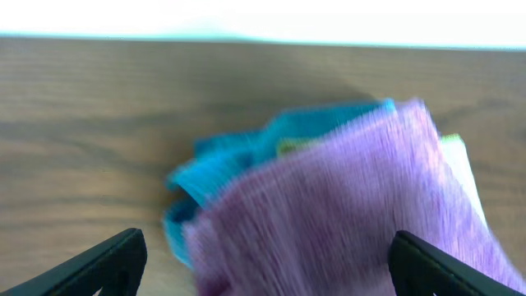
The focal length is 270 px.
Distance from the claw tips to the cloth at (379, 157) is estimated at 65 mm.
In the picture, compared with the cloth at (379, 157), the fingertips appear lower.
